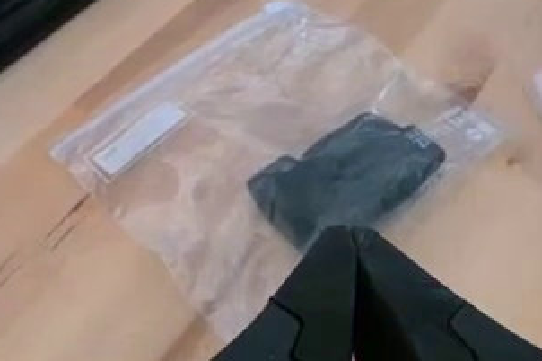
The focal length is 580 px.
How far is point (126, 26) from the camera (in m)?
0.342
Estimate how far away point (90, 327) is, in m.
0.223
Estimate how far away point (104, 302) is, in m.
0.230
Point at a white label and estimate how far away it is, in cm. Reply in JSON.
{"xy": [110, 158], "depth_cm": 27.6}
